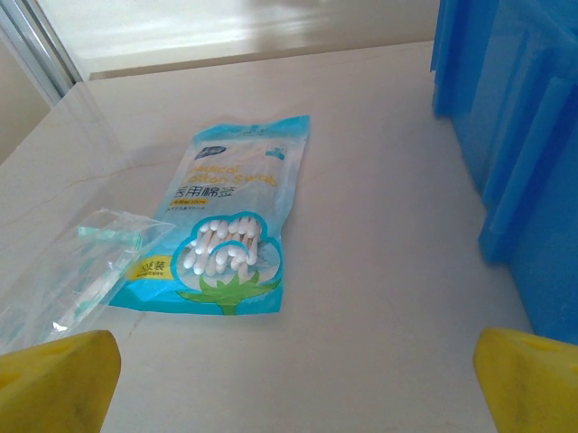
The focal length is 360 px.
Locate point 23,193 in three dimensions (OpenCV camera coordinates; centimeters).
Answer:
(-20.9, -1.8, 27.6)

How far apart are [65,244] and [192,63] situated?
11.21 inches

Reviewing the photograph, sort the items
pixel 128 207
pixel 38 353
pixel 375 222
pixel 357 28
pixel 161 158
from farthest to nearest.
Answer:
pixel 357 28 → pixel 161 158 → pixel 128 207 → pixel 375 222 → pixel 38 353

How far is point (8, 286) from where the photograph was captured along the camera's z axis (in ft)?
0.696

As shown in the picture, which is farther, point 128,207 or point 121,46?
point 121,46

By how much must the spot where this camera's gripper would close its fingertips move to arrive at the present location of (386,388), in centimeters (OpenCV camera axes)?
(3.9, 3.7, 5.4)

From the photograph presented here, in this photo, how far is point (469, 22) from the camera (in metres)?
0.202

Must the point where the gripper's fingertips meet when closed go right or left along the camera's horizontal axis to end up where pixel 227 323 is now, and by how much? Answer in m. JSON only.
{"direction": "left", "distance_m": 0.033}

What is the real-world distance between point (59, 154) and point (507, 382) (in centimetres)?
35.2

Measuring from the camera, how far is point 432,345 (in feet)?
0.515

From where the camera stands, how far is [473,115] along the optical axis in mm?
207

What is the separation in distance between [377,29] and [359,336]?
1.164 feet

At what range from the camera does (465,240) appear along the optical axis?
0.192 metres

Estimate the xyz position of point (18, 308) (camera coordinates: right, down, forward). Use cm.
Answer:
(-15.0, 5.1, 19.4)

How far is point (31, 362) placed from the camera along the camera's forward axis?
74 mm

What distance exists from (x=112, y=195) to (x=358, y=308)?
19.4 centimetres

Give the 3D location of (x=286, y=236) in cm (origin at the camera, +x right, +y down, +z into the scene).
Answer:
(-0.2, 1.2, 21.1)

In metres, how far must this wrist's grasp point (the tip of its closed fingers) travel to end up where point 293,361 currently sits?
0.074

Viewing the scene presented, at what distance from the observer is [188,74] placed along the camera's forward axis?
1.265 ft

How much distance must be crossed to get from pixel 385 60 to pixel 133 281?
0.995 ft

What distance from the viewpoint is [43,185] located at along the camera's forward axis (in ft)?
0.918

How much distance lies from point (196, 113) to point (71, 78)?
223mm

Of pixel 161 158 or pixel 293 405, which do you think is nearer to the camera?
pixel 293 405

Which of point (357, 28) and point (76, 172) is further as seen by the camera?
point (357, 28)

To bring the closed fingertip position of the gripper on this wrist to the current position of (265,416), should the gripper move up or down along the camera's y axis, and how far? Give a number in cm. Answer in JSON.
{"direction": "down", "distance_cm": 4.9}

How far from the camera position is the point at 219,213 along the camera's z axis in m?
0.210

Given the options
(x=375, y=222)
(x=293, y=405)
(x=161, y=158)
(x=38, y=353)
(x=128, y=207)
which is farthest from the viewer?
(x=161, y=158)
